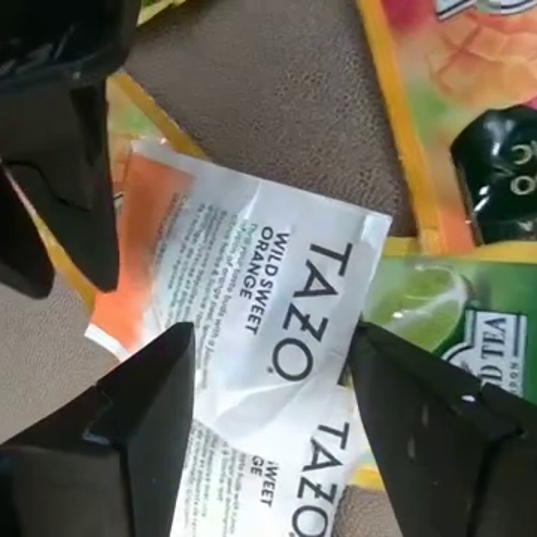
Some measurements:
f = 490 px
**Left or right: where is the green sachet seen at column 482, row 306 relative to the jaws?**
right

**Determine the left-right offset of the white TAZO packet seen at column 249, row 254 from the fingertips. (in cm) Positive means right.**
-0.7

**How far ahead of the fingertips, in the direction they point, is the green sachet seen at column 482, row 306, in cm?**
0.7

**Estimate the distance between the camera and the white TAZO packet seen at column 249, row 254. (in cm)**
11.7

